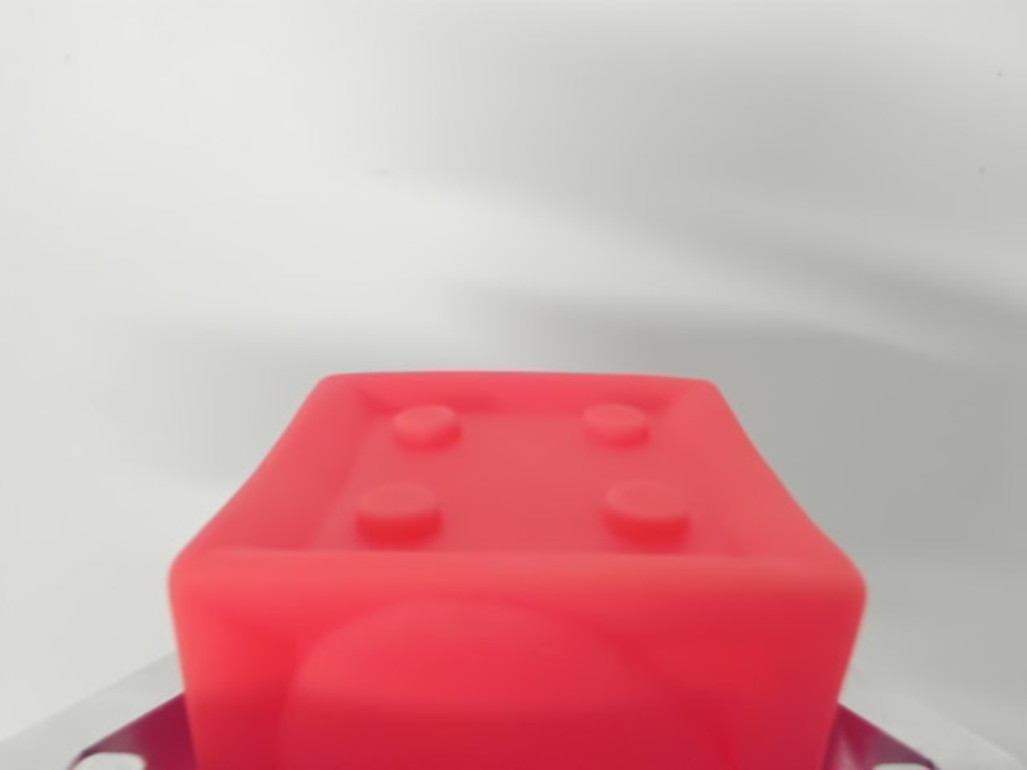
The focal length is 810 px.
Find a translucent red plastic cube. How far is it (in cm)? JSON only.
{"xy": [469, 570], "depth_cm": 6.7}
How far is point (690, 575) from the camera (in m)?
0.068
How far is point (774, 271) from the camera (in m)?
0.188
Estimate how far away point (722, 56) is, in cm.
17.4
